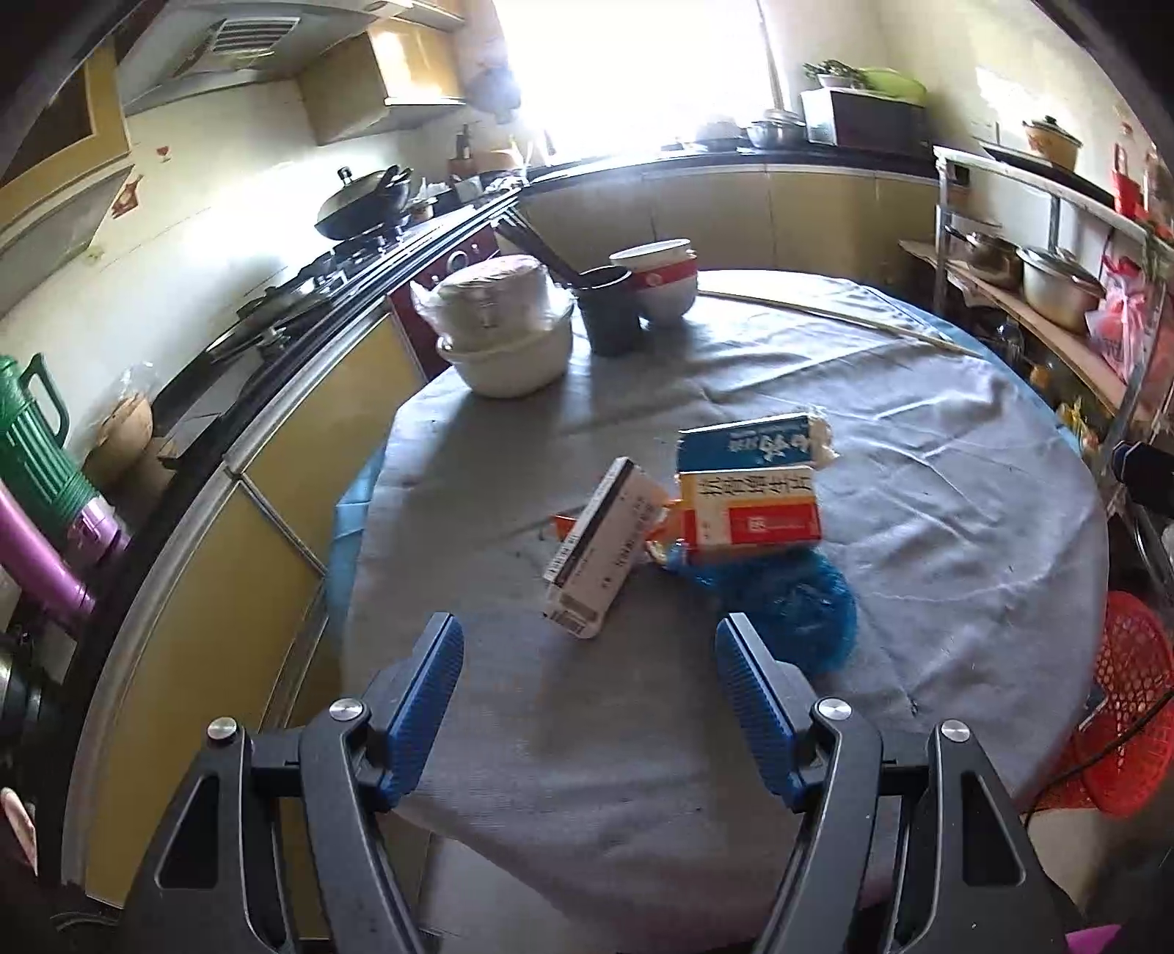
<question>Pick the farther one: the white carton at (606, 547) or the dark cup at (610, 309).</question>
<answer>the dark cup</answer>
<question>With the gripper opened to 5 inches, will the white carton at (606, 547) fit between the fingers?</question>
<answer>yes</answer>
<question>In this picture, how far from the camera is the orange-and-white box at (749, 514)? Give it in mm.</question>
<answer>about 241 millimetres</answer>
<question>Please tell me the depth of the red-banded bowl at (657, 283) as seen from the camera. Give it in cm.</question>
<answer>about 52.3 centimetres</answer>
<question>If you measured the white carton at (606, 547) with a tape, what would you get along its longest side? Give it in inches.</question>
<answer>about 4.8 inches</answer>
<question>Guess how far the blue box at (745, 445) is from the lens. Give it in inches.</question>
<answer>about 10.9 inches</answer>
